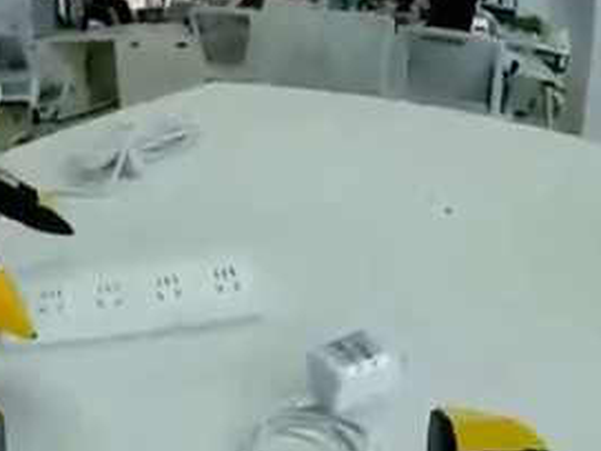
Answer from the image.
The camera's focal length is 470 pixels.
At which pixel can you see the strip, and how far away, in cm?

140,298, 32.7 cm

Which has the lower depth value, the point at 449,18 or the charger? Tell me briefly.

That would be the charger.

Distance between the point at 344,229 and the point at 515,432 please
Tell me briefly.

Approximately 40.1 cm.

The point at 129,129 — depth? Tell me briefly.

Approximately 65.3 cm.

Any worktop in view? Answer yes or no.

yes

